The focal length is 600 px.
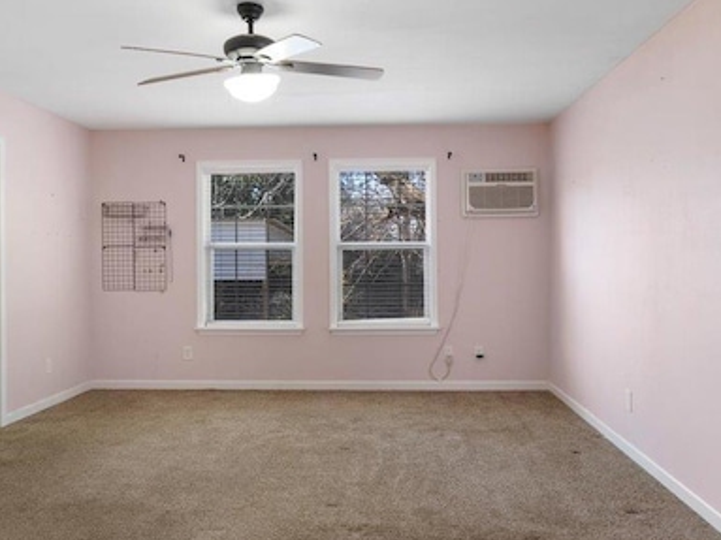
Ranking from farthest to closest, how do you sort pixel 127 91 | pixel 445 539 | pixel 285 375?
pixel 285 375 > pixel 127 91 > pixel 445 539

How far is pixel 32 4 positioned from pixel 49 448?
260 cm

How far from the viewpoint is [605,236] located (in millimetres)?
4080

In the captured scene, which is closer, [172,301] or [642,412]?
[642,412]

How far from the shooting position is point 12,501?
2.97 meters

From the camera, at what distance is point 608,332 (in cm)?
401

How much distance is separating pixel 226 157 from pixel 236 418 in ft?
7.89

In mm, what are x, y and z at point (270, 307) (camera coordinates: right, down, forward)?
(-844, 353, 5619)

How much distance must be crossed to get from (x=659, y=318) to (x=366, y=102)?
262 centimetres

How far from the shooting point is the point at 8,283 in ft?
14.6

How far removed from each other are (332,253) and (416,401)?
4.99 ft

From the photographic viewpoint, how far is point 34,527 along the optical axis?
2.66 meters

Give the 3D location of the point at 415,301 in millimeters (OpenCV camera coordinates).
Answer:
(503, 297, 5568)

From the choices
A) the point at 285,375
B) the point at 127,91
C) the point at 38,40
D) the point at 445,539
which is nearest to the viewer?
the point at 445,539

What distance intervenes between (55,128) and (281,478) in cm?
362

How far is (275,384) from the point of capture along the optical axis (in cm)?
549

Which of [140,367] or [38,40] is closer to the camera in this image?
[38,40]

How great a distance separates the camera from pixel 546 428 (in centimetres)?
422

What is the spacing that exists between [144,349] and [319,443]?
2.45 m

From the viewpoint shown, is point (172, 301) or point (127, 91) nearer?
point (127, 91)

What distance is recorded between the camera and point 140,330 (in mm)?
5564

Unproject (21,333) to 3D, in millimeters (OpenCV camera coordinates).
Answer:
(-2588, 490, 4591)

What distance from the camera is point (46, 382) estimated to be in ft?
16.1
